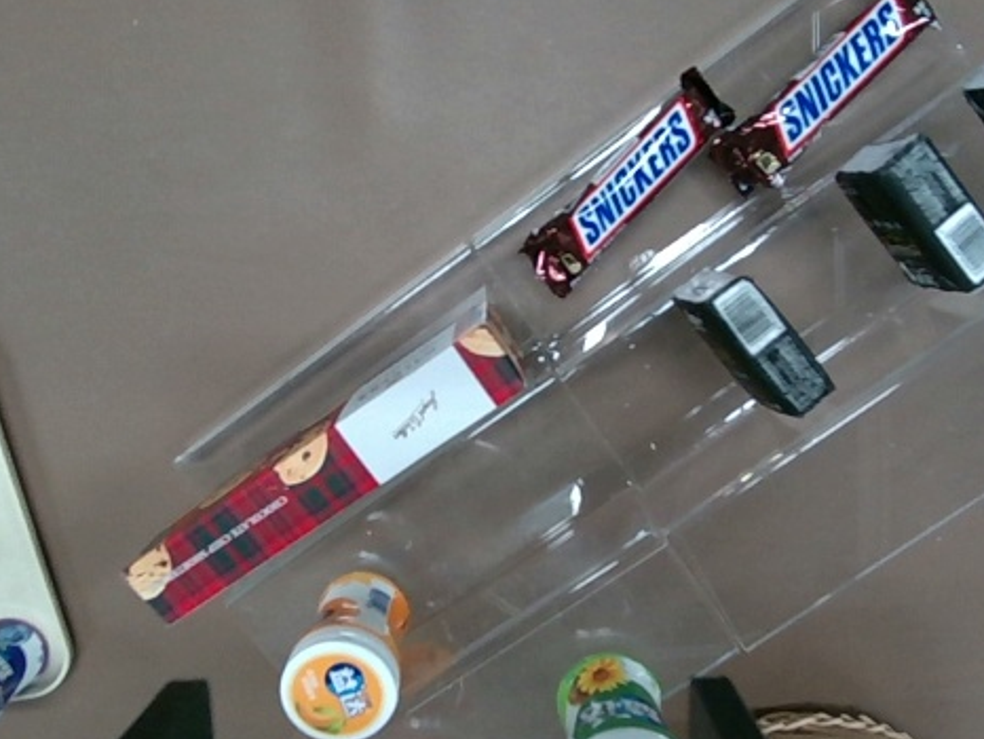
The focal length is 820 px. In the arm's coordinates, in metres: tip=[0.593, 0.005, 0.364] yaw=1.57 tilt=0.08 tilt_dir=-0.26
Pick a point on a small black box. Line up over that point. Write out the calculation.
Small black box: pixel (902, 184)
Where the gripper would land: (503, 403)
Offset right in the picture: about 0.180 m
Offset up in the picture: about 0.102 m
Picture right, in the arm's axes = (cos(yaw), sin(yaw)) = (cos(1.57), sin(1.57)) = (0.001, 1.000)
Picture up, in the arm's axes = (-sin(yaw), cos(yaw)) = (-1.000, 0.001)
Move = offset right * picture right + offset up * picture up = 0.180 * (0.001, 1.000) + 0.102 * (-1.000, 0.001) = (-0.102, 0.180) m
Target = tip + move = (0.593, 0.005) + (-0.102, 0.180) = (0.491, 0.185) m
Length of the move = sqrt((-0.102)^2 + 0.180^2) = 0.207 m
Lined up before moving (within 0.02 m)? 0.207 >= 0.02, so no
